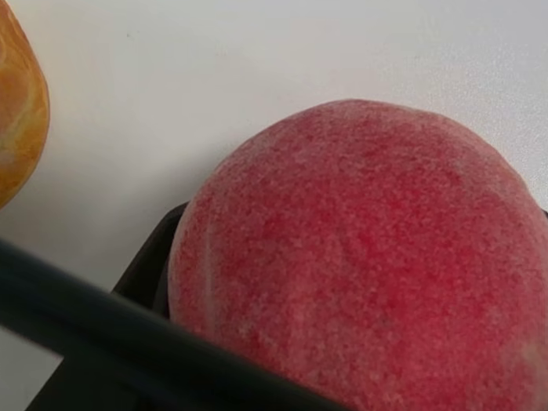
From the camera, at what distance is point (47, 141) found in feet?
0.499

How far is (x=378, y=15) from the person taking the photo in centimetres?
14.7

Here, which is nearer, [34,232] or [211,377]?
[211,377]

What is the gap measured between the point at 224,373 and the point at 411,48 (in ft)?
0.381

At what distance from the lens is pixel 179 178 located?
0.481 ft

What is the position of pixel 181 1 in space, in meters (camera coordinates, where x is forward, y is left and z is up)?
(0.154, 0.027, 0.060)

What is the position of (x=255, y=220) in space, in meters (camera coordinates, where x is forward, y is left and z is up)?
(0.074, 0.003, -0.002)

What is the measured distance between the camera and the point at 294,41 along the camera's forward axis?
149 millimetres

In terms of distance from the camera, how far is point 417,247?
0.223 ft

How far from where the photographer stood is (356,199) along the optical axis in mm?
71

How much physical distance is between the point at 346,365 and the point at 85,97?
0.122 metres

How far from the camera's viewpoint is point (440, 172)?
2.90 inches

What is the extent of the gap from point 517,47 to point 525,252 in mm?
95

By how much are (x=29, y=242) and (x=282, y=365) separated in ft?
0.363

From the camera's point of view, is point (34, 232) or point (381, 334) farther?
point (34, 232)

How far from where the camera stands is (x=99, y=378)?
0.243 ft

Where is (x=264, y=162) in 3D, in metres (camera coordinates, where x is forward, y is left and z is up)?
(0.079, 0.001, 0.007)

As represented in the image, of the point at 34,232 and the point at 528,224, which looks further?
the point at 34,232

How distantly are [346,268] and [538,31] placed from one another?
0.115 m

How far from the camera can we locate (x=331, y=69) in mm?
146
